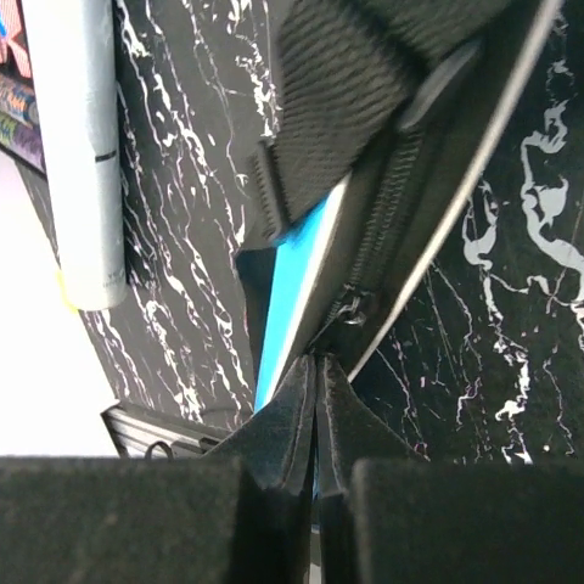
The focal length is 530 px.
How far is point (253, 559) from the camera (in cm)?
4.5
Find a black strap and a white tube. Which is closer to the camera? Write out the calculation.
Black strap: at (363, 48), depth ≈ 6.8 cm
White tube: at (69, 24), depth ≈ 41.2 cm
Depths: 6.8 < 41.2
Answer: black strap
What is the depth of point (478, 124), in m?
0.079
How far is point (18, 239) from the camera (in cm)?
77.7
